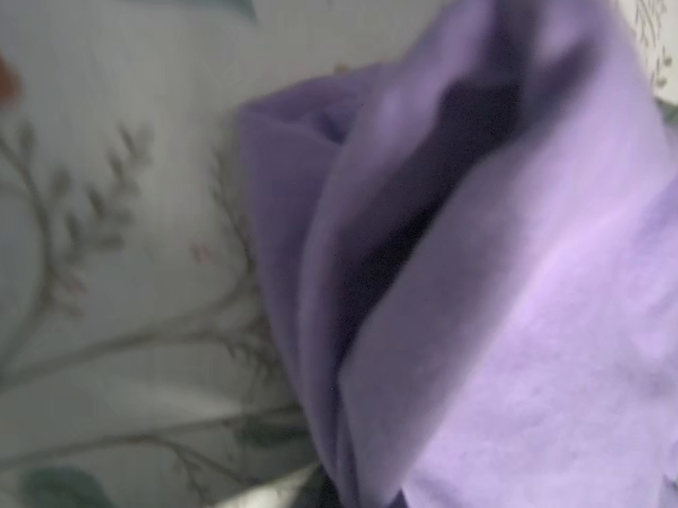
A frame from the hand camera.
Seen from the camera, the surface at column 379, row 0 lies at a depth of 3.4 in.
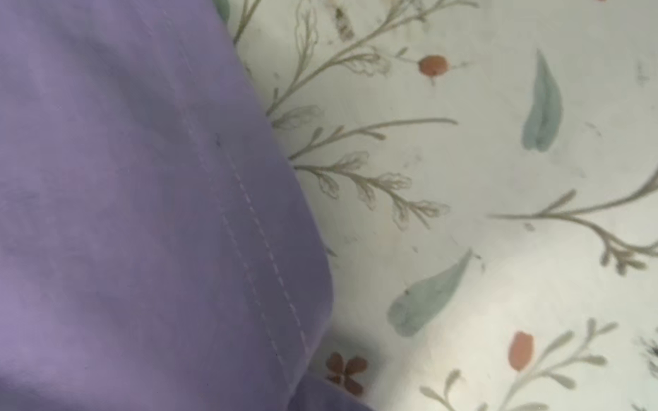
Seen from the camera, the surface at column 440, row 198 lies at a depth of 5.7 in.
